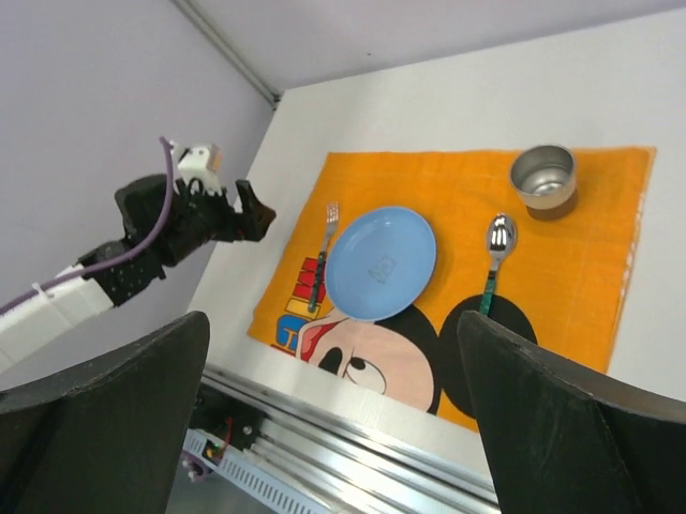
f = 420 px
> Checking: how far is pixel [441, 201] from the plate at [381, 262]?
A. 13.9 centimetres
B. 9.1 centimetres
A.
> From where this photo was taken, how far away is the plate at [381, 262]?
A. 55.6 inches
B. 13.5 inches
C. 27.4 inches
C.
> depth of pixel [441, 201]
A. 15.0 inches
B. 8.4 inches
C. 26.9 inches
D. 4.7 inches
C.
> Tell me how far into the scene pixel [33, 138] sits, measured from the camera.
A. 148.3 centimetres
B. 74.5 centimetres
B.
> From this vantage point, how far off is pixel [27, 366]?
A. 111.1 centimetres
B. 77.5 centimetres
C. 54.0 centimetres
B.
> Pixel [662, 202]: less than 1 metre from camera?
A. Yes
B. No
A.
